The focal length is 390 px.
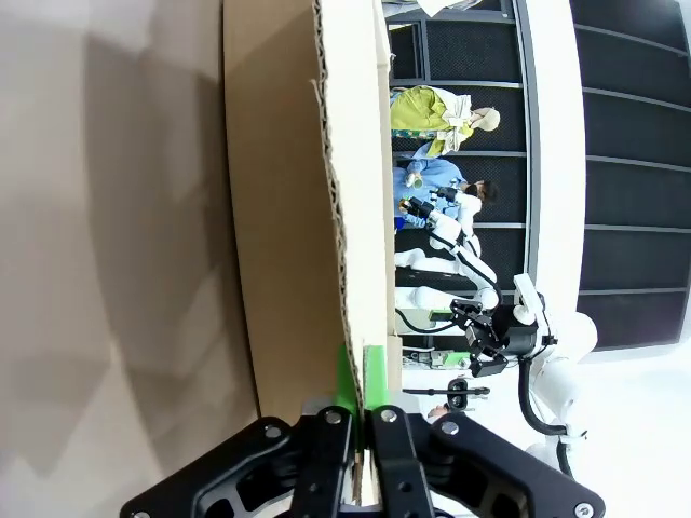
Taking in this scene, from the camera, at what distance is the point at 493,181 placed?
14.548 feet

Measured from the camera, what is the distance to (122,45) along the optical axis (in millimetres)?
121

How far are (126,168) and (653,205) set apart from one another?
5801 millimetres

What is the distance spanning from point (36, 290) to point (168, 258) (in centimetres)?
7.6

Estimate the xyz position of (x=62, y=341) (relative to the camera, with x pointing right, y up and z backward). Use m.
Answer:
(-0.092, -0.025, -0.102)

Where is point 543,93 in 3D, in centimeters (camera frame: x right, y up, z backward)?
(233.7, 202.1, -389.6)

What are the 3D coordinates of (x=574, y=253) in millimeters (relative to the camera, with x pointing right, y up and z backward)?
(2876, 147, -4326)

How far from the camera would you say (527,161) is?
4.284 meters

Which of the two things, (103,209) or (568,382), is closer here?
(103,209)

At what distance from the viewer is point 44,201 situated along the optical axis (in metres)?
0.096

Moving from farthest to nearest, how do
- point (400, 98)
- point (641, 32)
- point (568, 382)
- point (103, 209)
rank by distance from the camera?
point (641, 32) → point (400, 98) → point (568, 382) → point (103, 209)

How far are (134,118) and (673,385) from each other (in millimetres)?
6295

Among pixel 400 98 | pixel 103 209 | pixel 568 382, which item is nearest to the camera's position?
pixel 103 209

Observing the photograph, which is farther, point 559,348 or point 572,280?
point 572,280

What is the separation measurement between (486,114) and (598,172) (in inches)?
98.88

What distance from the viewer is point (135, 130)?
138 mm

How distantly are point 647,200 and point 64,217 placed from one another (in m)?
5.749

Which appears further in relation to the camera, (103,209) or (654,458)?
(654,458)

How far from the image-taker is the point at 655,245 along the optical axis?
4.167 m

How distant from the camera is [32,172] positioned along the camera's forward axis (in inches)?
3.52

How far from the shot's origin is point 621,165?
3999mm

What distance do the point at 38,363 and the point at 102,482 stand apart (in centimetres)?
5.4

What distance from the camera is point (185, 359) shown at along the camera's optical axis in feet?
0.585
